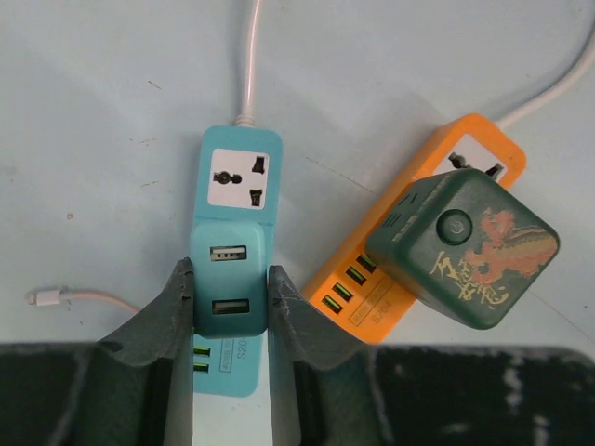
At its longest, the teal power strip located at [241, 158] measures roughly 157 mm.
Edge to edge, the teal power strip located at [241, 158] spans 27 mm.
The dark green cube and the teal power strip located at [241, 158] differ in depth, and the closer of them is the dark green cube.
